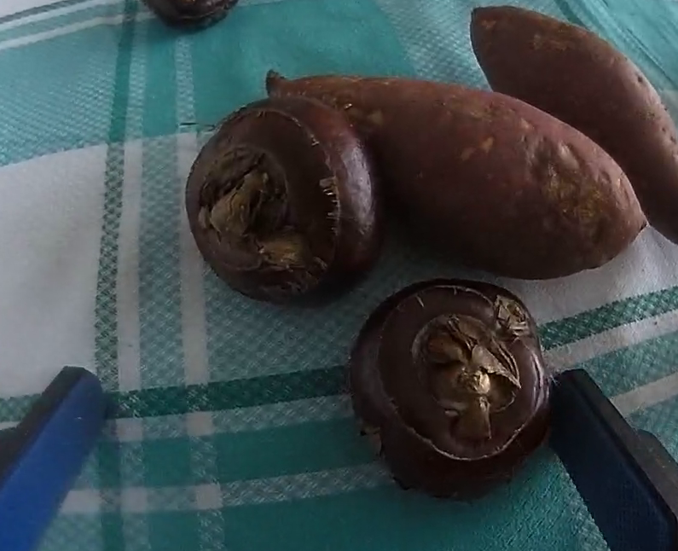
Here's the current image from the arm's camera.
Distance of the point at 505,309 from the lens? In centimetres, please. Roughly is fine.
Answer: approx. 10 cm
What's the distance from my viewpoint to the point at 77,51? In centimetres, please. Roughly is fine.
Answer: approx. 17 cm
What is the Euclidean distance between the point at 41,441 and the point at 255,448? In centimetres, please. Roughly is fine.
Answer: approx. 4 cm
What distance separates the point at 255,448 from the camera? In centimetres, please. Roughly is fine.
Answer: approx. 11 cm
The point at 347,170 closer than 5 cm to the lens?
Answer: no
